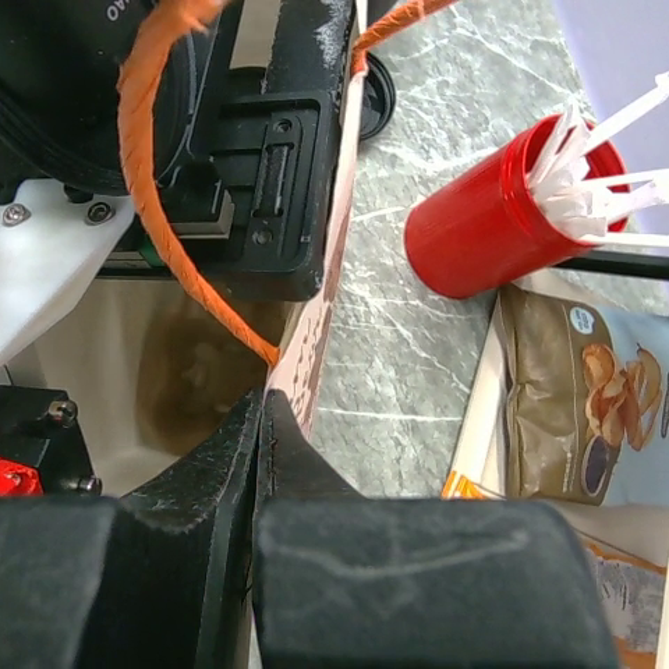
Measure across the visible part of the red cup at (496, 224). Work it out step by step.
Real size ≈ 9.7 cm
Edges: (475, 168), (517, 277)
Apparent size = √((517 − 475)² + (277 − 168)²) = 117 px
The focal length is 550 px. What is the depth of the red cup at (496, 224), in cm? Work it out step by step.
Depth = focal length × real size / apparent size = 550 × 9.7 / 117 = 45.6 cm
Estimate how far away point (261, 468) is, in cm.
9.1
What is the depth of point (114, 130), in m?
0.117
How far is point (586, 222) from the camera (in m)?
0.339
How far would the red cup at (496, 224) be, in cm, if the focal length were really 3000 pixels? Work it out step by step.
Depth = focal length × real size / apparent size = 3000 × 9.7 / 117 = 248.7 cm
